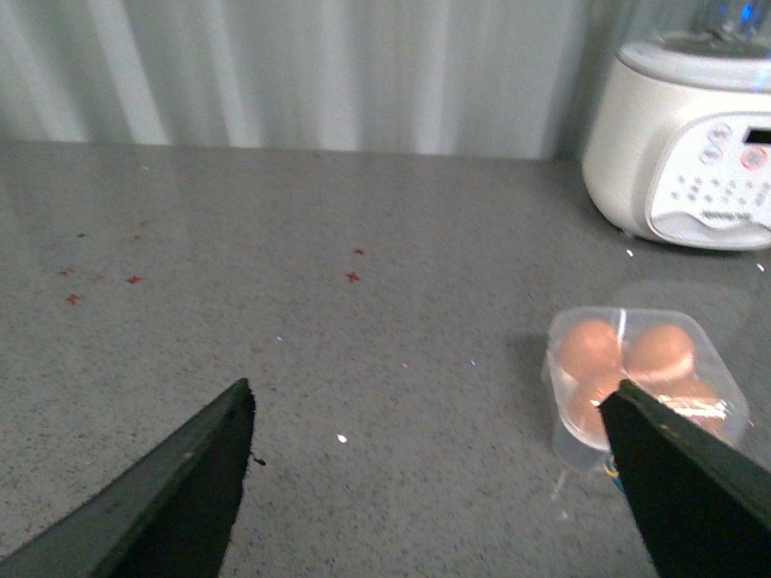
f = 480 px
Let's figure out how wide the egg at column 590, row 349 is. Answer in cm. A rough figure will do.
4 centimetres
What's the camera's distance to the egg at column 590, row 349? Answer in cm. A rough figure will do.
31 centimetres
